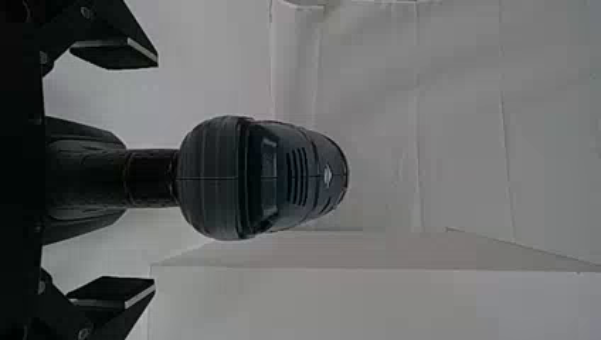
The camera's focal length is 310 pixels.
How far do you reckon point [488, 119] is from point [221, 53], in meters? Best guess: 0.716 m.
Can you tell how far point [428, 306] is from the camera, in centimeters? I'd estimate 25.1 cm.
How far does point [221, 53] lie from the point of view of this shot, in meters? Depth: 0.484 m.
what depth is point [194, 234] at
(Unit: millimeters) About 370 mm.
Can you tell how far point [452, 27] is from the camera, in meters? Somewhere near 0.854 m.
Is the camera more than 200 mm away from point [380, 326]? yes
